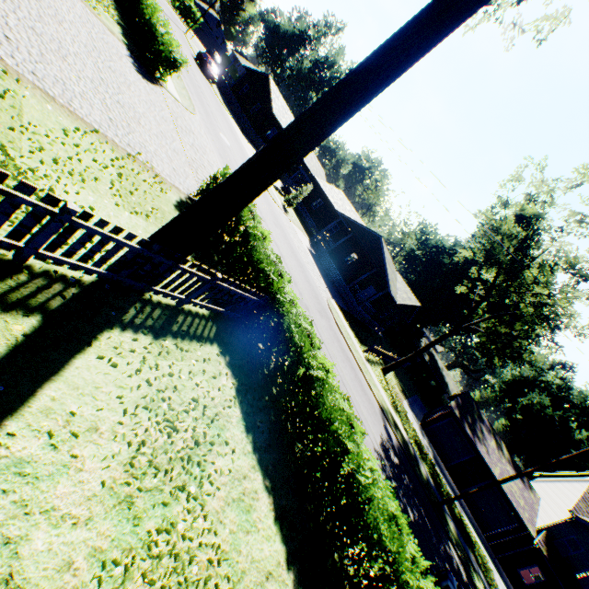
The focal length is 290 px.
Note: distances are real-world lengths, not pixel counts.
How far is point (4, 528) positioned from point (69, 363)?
6.15 ft

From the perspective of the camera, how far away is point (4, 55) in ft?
21.4

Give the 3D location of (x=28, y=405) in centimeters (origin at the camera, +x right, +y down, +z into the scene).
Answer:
(-313, 131, 347)

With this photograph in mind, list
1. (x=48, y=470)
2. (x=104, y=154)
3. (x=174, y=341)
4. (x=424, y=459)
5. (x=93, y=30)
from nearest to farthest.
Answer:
1. (x=48, y=470)
2. (x=174, y=341)
3. (x=104, y=154)
4. (x=93, y=30)
5. (x=424, y=459)

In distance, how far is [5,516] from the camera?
285 cm

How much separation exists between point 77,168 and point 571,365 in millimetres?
78988

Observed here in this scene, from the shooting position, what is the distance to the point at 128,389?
4.66 meters

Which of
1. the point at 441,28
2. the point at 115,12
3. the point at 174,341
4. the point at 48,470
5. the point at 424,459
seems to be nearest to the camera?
the point at 48,470

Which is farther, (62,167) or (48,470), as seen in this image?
(62,167)

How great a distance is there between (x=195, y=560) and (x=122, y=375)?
112 inches

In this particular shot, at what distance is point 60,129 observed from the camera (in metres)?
6.77

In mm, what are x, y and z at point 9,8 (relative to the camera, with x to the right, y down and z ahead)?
(-7469, -7493, 7723)

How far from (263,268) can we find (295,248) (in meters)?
15.3

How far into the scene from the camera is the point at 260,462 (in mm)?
6363

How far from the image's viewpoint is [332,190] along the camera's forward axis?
139 ft

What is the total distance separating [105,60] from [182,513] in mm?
15274

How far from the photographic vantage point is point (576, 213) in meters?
18.3

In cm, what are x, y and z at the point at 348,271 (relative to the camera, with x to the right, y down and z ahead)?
(668, -291, 3653)

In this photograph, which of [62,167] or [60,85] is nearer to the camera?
[62,167]

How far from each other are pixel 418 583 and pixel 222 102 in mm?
42425

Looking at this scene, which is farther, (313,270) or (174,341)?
(313,270)

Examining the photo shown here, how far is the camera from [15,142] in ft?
17.9

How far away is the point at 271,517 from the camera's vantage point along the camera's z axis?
18.9 ft
